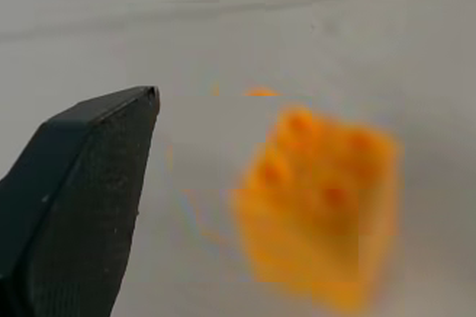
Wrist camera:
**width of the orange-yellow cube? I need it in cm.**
4.8 cm

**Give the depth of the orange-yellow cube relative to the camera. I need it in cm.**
17.2 cm

